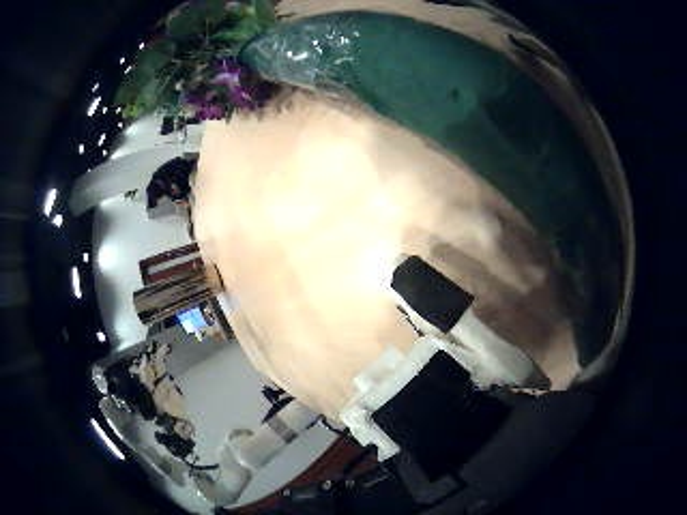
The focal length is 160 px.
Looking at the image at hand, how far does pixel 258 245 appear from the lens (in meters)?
0.181

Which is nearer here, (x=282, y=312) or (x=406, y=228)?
(x=406, y=228)

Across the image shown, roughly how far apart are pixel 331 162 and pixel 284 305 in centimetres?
16.1

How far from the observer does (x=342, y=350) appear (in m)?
0.139

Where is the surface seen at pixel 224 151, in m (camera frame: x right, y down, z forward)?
(-0.173, -0.158, 0.194)

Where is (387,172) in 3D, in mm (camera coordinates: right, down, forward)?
(25, -39, 72)

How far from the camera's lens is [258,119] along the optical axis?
4.79 inches

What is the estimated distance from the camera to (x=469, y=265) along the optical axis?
0.060 meters

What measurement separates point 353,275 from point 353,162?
2.68 inches

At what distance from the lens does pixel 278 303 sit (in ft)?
0.639

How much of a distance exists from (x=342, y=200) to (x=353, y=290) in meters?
0.059

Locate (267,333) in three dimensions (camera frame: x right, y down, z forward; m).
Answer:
(-0.129, 0.149, 0.275)

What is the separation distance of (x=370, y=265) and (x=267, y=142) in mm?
137

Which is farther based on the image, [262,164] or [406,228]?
[262,164]

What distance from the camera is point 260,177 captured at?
0.142 m

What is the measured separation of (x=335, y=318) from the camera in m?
0.129

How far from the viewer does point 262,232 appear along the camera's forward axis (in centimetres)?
16.5

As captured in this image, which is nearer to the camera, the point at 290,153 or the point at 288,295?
the point at 290,153

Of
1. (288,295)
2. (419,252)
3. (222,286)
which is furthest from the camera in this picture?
(222,286)

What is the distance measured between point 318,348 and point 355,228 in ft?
0.471

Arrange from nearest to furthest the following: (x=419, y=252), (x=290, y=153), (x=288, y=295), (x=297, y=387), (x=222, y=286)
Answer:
1. (x=419, y=252)
2. (x=290, y=153)
3. (x=288, y=295)
4. (x=297, y=387)
5. (x=222, y=286)

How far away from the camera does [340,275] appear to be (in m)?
0.112

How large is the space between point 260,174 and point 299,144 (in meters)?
0.061
